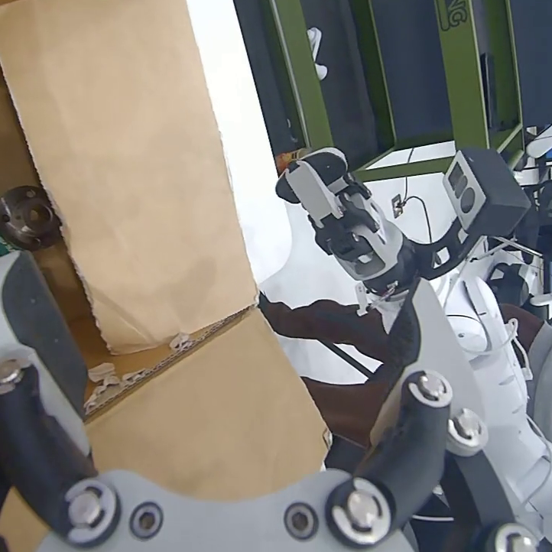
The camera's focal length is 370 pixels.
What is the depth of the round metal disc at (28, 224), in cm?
29.9
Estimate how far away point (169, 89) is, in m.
0.237
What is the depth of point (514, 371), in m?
0.397
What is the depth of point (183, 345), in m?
0.248
